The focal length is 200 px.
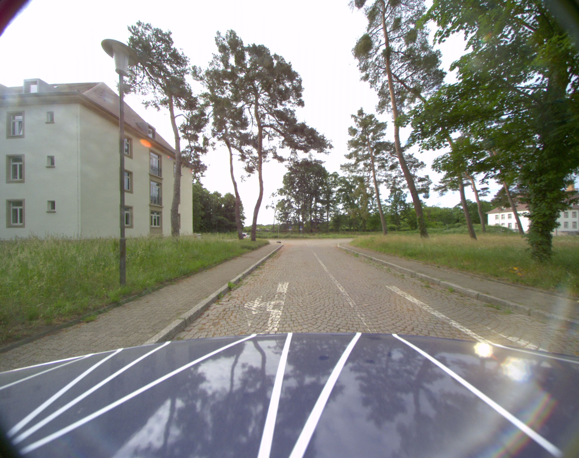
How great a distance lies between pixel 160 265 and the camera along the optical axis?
6.48 metres

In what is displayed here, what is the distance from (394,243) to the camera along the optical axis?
13.1 m

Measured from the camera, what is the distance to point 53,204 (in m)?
16.3

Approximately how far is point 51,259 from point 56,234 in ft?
59.1

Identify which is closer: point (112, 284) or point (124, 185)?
point (112, 284)

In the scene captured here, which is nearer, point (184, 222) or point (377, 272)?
point (377, 272)

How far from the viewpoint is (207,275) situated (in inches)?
296

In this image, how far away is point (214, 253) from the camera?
34.5 ft

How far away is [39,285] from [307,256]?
11.7 metres

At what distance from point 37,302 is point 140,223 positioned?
70.5 feet

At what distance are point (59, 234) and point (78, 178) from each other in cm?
465

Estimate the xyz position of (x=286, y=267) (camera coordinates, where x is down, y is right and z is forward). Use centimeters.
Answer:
(172, -20, 974)

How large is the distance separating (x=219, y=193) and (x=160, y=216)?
181 feet

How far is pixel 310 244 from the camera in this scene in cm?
2662

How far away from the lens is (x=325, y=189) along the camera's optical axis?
247 ft

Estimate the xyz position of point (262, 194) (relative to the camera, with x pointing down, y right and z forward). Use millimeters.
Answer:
(-3925, -2980, 21576)

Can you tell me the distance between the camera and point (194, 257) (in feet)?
27.8

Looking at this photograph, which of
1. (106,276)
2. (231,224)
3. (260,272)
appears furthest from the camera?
(231,224)

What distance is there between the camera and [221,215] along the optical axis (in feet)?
244

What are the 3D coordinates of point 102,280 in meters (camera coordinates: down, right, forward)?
(1.14, -4.37, 4.73)

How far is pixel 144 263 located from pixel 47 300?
2494mm

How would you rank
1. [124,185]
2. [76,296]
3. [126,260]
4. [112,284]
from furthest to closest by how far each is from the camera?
[124,185], [126,260], [112,284], [76,296]

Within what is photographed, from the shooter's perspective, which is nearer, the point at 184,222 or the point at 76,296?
the point at 76,296
